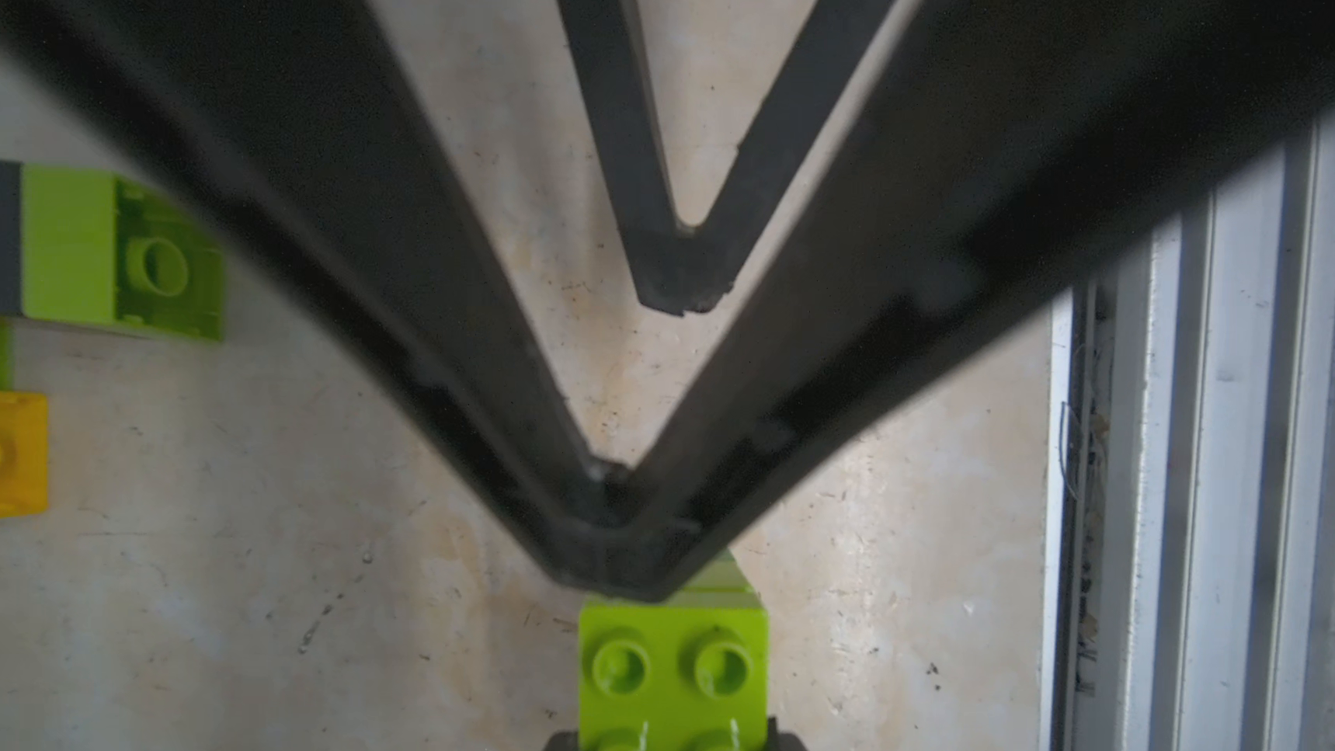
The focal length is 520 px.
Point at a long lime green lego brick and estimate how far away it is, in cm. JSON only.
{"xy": [674, 658], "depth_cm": 8.2}
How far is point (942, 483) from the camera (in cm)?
15.4
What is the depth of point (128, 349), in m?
0.14
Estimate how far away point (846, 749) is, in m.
0.16
